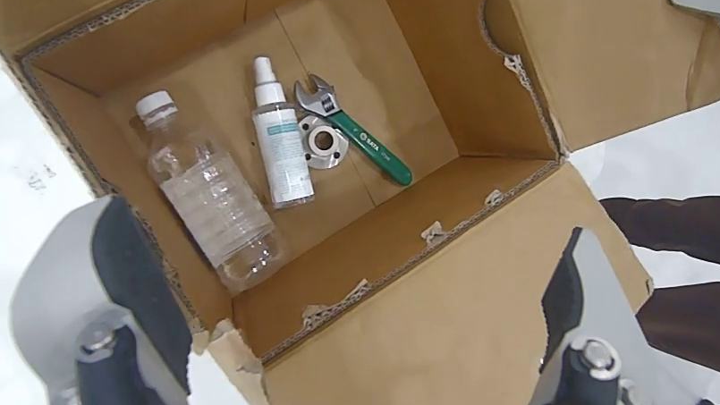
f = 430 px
The 3D distance between the metal flange at [320, 138] and the wrench at [361, 142] comes to 40 mm.
Physically, the spray bottle is about 134 mm in length.
The distance between the lens and the spray bottle is 379 mm.
The spray bottle is roughly 38 mm across.
